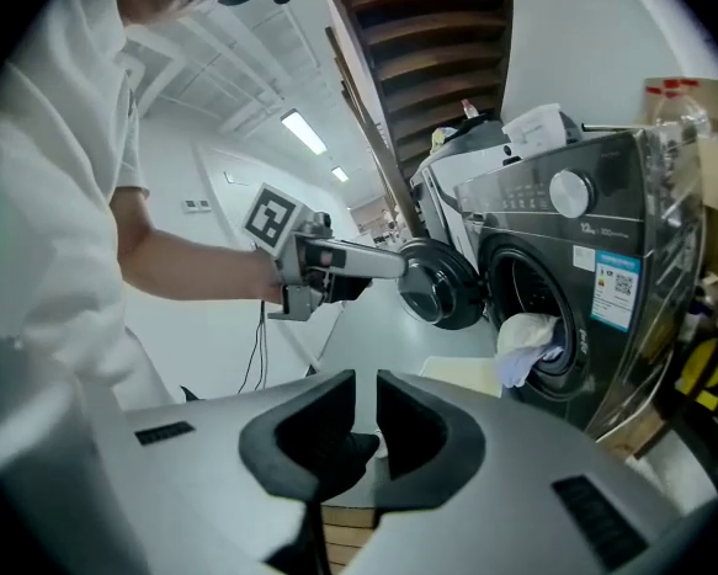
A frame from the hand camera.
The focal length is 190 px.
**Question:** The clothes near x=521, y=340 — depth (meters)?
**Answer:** 0.446

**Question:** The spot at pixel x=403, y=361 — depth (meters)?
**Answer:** 1.172

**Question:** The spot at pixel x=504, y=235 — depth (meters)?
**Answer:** 0.373

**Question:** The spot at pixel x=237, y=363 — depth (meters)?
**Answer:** 0.894

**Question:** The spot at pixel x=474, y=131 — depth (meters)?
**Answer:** 0.621

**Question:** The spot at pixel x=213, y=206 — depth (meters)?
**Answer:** 1.068

